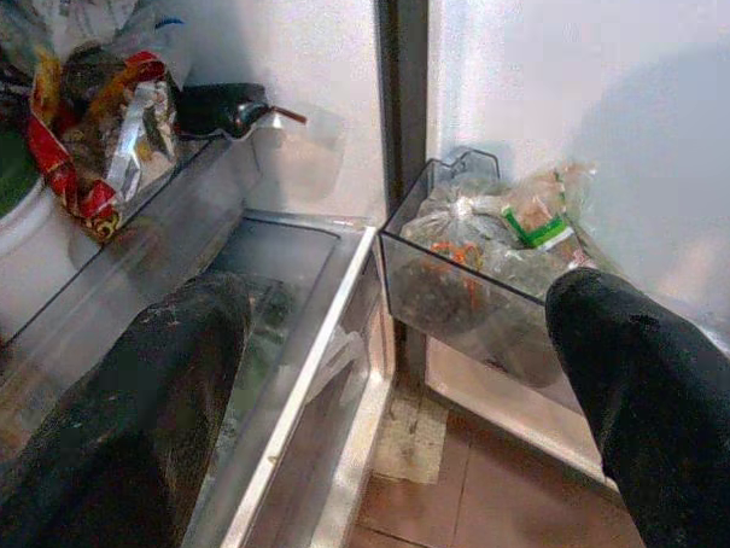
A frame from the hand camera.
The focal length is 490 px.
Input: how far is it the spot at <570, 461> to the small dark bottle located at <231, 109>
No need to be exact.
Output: about 602 mm
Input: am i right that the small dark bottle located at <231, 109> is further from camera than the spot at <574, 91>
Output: yes
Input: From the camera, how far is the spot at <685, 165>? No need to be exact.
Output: about 331 mm
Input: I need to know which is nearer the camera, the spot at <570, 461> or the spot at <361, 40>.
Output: the spot at <361, 40>
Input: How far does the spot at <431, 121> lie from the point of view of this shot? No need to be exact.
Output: about 382 mm
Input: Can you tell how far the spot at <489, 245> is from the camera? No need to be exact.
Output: about 333 mm
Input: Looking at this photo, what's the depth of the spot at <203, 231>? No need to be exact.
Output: about 443 mm
